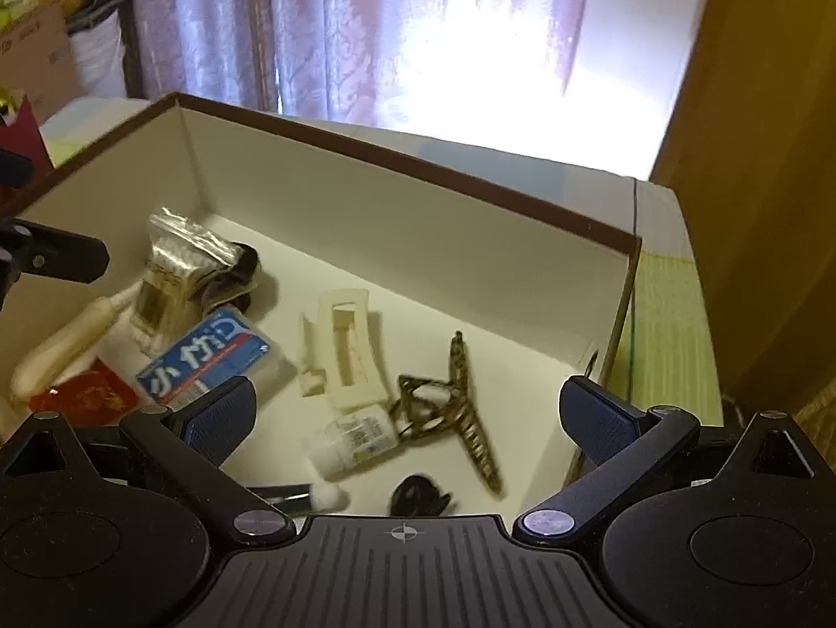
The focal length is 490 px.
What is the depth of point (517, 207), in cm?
25.5
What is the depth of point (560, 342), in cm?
29.7
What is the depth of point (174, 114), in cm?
34.3
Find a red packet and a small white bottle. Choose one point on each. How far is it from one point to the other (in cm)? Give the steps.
Red packet: pixel (94, 399), depth ≈ 25.1 cm
Small white bottle: pixel (362, 435), depth ≈ 24.9 cm
Offset across the image ≈ 16.8 cm
Depth offset = 25.1 − 24.9 = 0.2 cm
Distance = √(offset across the image² + depth offset²) = √(16.8² + 0.2²) = 16.8 cm
